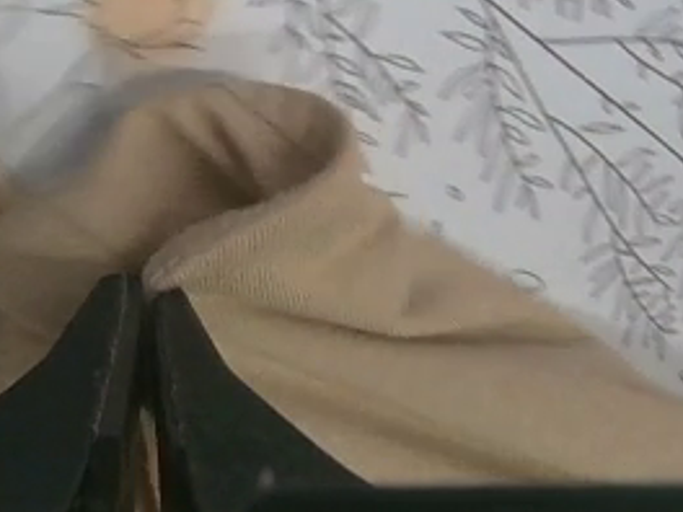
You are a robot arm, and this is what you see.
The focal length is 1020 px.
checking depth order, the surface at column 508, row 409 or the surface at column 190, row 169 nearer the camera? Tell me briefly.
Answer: The surface at column 190, row 169.
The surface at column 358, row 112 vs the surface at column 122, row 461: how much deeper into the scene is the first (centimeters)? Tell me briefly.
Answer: Around 8.9 centimeters deeper.
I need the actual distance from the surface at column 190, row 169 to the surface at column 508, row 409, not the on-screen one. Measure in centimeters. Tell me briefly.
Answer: Approximately 7.5 centimeters.
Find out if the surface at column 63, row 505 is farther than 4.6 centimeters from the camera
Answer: Yes
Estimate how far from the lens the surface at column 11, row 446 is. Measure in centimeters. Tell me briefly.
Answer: Roughly 8.3 centimeters.
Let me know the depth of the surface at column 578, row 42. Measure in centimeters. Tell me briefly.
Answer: Approximately 19.0 centimeters.
